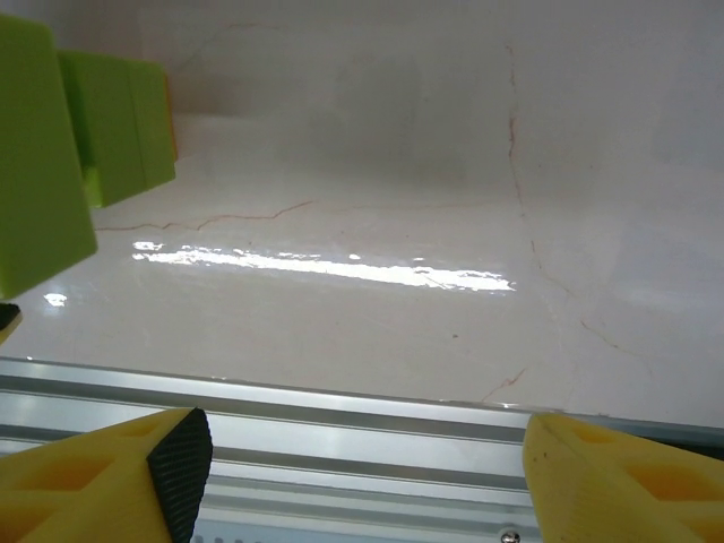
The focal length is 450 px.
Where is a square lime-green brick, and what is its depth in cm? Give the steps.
Position in the image: (46, 229)
Opposite edges: (48, 29), (48, 277)
Apparent span = 277 − 29 = 248 px
Physical span ≈ 5.4 cm
Depth = focal length × physical span ÷ apparent span = 450 × 5.4 ÷ 248 = 9.8 cm
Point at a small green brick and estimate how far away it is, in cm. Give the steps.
Position in the image: (147, 78)
Opposite edges: (144, 62), (162, 183)
Apparent span = √((162 − 144)² + (183 − 62)²) = 122 px
Physical span ≈ 3.8 cm
Depth = focal length × physical span ÷ apparent span = 450 × 3.8 ÷ 122 = 14.0 cm
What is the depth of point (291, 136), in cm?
16.4
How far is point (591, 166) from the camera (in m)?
0.164
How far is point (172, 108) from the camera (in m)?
0.162
